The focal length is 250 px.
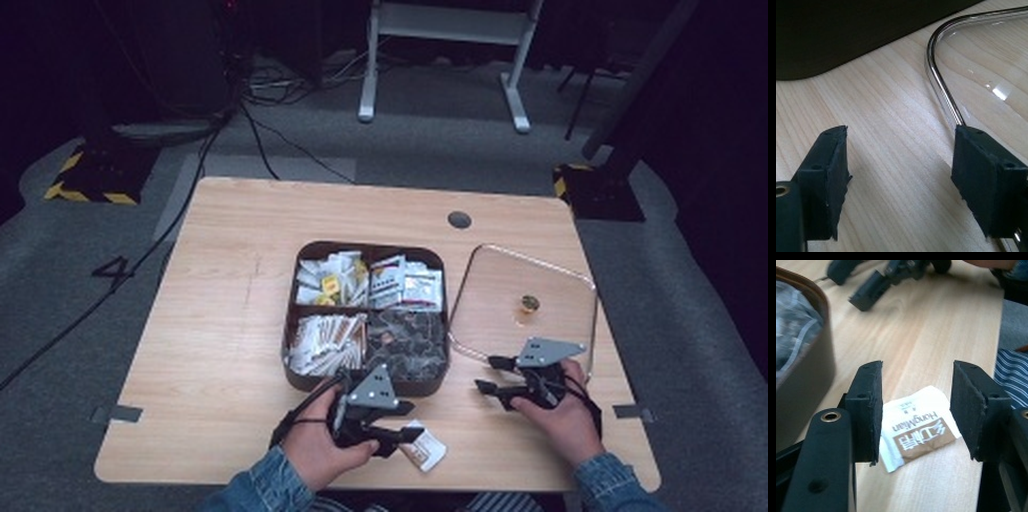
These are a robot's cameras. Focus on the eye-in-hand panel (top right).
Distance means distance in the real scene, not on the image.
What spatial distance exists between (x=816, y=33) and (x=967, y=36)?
0.093 metres

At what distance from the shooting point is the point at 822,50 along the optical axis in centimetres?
12.3

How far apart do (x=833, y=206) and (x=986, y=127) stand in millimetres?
85

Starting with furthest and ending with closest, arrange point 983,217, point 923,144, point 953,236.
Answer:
point 923,144 > point 953,236 > point 983,217

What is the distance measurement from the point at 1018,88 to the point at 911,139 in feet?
0.221

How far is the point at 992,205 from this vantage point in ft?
0.229

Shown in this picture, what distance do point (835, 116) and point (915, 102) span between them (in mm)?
41

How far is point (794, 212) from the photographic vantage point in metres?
0.052

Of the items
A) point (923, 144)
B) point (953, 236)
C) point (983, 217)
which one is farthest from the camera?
point (923, 144)

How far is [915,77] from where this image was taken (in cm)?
13.9

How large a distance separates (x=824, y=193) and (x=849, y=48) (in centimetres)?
9.3

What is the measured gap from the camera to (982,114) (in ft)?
0.420

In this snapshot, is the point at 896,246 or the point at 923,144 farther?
the point at 923,144

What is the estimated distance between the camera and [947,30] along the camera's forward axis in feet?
0.524

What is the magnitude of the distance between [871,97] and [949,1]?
0.082 m

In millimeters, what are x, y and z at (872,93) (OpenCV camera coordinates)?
(-16, -17, 131)

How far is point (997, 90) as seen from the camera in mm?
137

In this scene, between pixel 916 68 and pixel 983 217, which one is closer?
pixel 983 217

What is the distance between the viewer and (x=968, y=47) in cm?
15.4

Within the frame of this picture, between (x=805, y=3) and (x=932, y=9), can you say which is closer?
(x=805, y=3)

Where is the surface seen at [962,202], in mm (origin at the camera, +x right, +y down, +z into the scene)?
(24, 31, 104)

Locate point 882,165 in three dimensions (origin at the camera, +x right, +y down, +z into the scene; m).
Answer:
(-0.009, 0.018, 0.110)

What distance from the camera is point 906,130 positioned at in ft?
0.394
